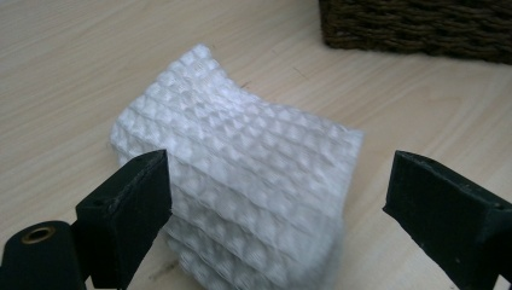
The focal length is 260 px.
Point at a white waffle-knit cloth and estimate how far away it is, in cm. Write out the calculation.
Position in the image: (262, 157)
Endpoints: (187, 271), (278, 105)
Apparent size = √((278 - 187)² + (271 - 105)²) = 189 px
Actual size ≈ 10.8 cm
Distance from the camera = focal length × actual size / apparent size = 260 × 10.8 / 189 = 14.9 cm
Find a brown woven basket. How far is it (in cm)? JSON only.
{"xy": [459, 28], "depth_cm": 19.3}
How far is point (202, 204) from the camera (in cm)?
12.4
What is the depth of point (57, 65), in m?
0.224
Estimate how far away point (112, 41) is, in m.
0.236
